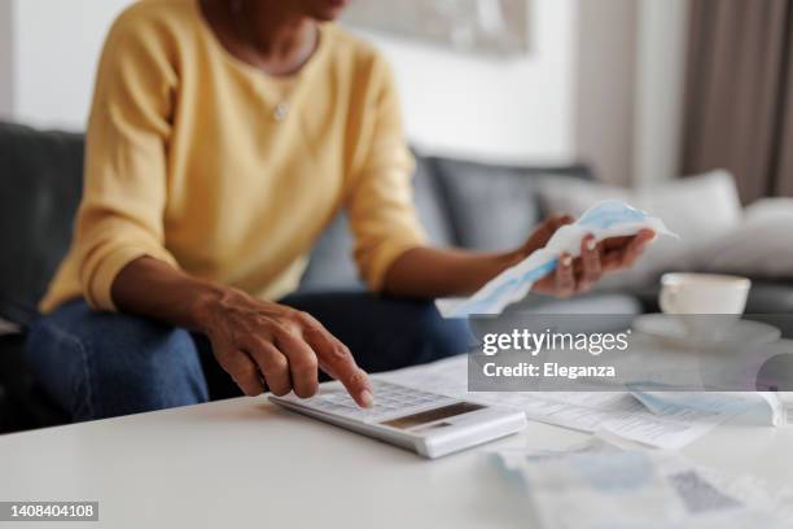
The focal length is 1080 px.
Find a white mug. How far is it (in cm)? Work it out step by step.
Pixel: (704, 301)
Endpoints: (658, 298), (745, 304)
Span in pixels = √((745 - 658)² + (304 - 298)²) = 87 px
Actual span ≈ 8.6 cm
Depth = focal length · actual span / span in pixels = 1080 · 8.6 / 87 = 106.8 cm
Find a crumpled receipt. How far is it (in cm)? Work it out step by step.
Pixel: (547, 258)
Endpoints: (443, 315), (643, 211)
Span in pixels = √((643 - 443)² + (315 - 211)²) = 225 px
Actual span ≈ 19.5 cm
Depth = focal length · actual span / span in pixels = 1080 · 19.5 / 225 = 93.6 cm
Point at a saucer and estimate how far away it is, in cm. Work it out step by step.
Pixel: (684, 340)
Endpoints: (632, 326), (780, 336)
Span in pixels = √((780 - 632)² + (336 - 326)²) = 148 px
Actual span ≈ 14.0 cm
Depth = focal length · actual span / span in pixels = 1080 · 14.0 / 148 = 102.2 cm
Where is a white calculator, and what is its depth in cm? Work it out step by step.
Pixel: (410, 416)
Endpoints: (270, 398), (521, 429)
Span in pixels = √((521 - 270)² + (429 - 398)²) = 253 px
Actual span ≈ 19.3 cm
Depth = focal length · actual span / span in pixels = 1080 · 19.3 / 253 = 82.4 cm
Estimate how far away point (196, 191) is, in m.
1.263
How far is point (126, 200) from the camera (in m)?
1.121
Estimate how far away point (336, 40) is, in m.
1.403
